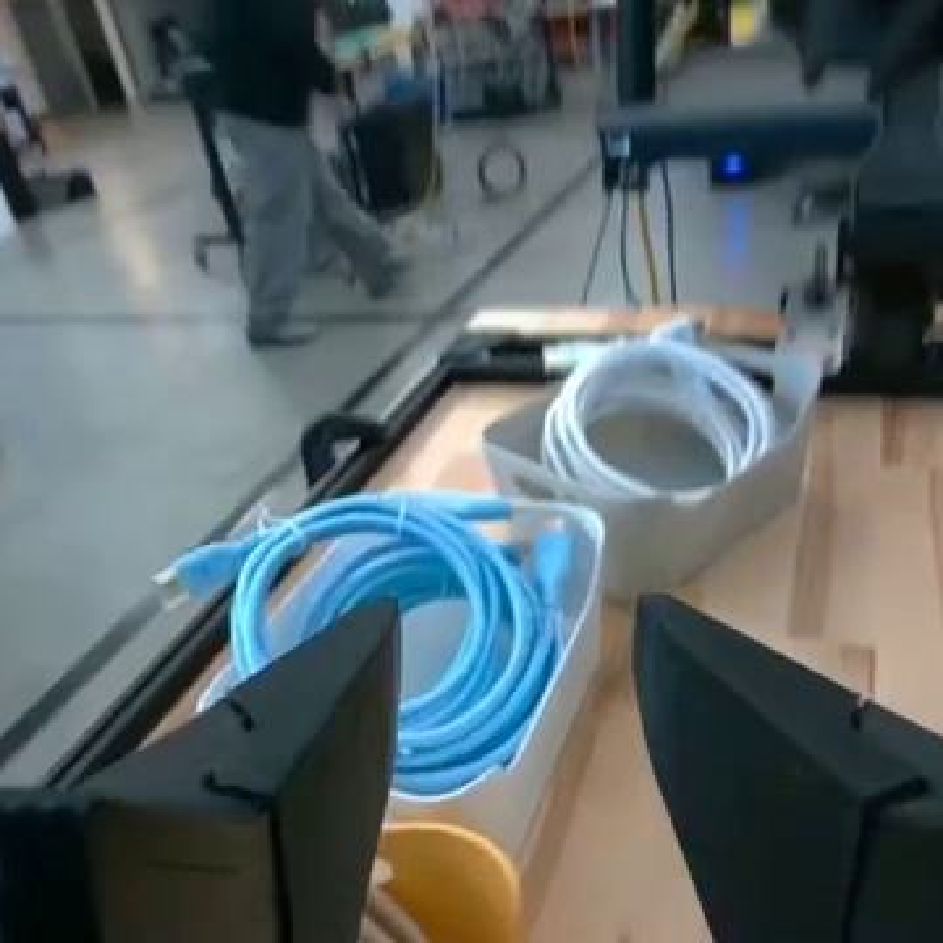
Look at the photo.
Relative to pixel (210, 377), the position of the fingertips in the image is lower.
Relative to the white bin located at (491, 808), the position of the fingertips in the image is higher.
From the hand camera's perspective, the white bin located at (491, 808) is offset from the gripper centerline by 7.4 inches down.
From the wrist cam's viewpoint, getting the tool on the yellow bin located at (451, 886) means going down.
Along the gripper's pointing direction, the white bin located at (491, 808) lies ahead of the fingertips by 7.2 inches.
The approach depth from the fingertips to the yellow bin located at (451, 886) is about 5.4 inches.
